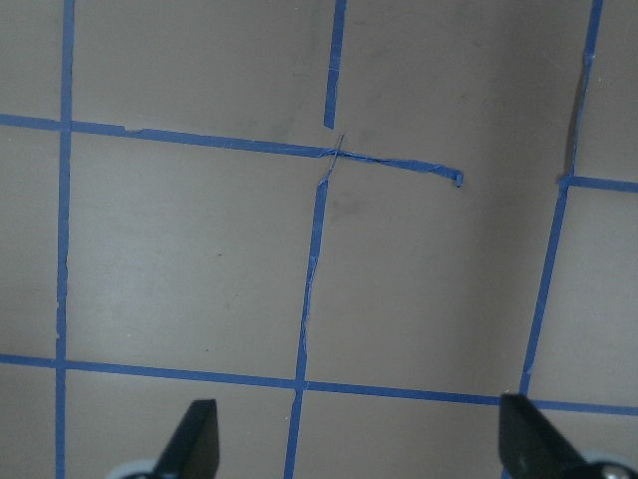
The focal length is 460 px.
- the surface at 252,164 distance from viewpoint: 44.2 cm.
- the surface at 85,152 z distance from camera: 43.4 cm.
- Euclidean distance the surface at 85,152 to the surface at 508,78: 40.7 cm.
